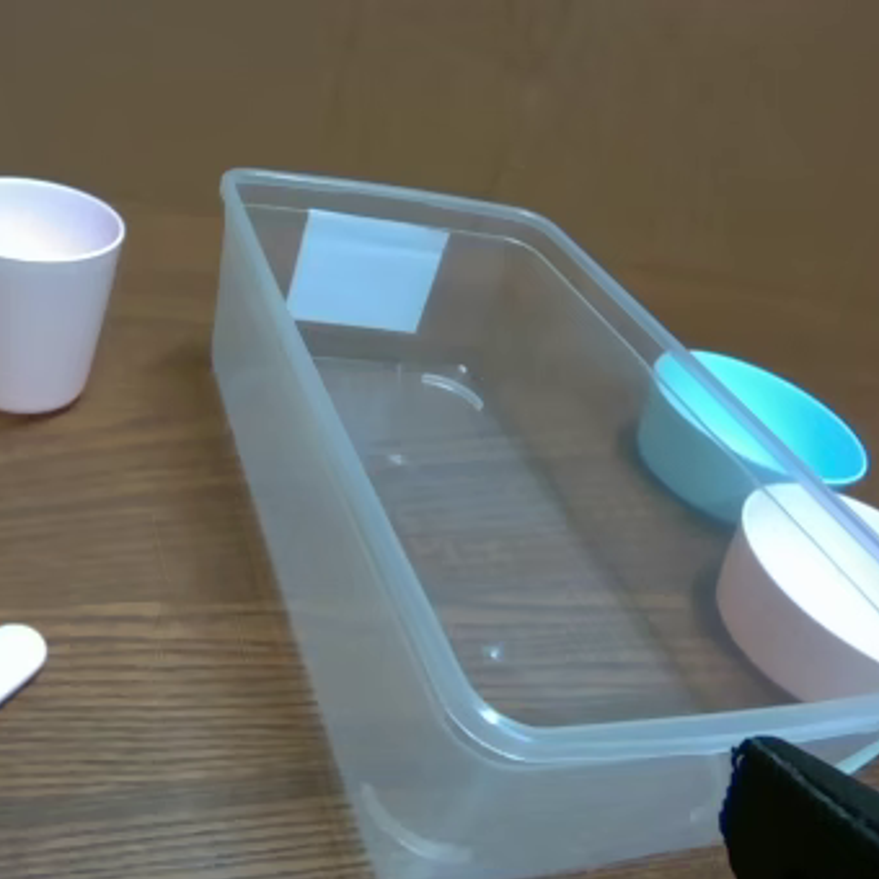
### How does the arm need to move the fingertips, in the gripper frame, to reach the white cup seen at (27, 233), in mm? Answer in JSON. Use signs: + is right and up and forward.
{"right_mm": -131, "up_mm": 2, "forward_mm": 310}

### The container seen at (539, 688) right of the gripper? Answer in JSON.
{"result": true}

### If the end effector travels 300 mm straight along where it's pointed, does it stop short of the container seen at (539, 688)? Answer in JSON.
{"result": false}

